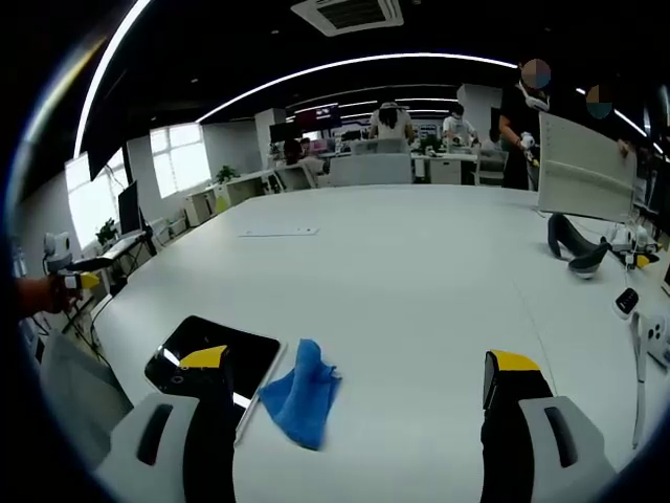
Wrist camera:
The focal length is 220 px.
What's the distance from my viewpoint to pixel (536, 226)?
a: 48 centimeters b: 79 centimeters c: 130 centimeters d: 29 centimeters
a
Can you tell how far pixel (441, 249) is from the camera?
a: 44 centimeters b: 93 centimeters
a
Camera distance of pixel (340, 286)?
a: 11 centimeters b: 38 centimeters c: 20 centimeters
b
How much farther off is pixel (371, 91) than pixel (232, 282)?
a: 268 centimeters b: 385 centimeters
b
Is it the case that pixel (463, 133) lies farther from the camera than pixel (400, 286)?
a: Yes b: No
a
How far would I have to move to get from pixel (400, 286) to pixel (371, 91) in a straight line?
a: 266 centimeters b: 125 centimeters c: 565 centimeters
c
